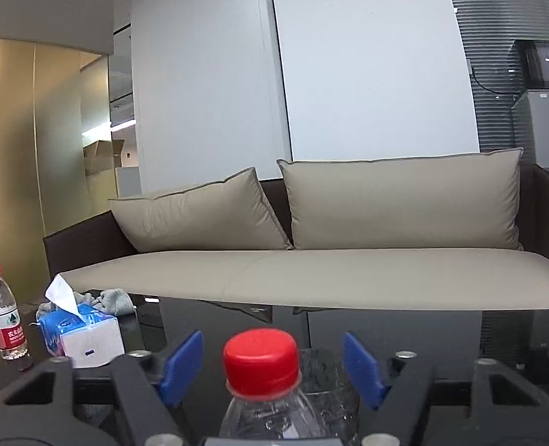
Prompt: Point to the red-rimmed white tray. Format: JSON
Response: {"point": null}

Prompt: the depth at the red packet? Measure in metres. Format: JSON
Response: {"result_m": null}

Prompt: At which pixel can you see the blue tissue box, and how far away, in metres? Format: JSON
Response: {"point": [80, 333], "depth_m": 0.52}

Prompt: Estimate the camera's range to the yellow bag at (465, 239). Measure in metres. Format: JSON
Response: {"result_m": null}

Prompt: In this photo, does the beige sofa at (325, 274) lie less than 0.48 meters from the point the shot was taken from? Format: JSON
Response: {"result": false}

